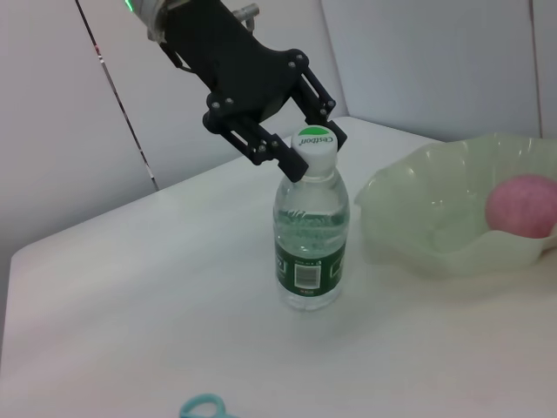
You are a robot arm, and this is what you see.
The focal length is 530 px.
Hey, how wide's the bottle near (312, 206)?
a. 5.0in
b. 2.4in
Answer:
b.
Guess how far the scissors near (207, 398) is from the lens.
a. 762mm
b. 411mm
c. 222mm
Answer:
b.
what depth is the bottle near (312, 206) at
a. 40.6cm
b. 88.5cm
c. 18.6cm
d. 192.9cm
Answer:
a.
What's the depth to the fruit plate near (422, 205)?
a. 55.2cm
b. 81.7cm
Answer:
a.
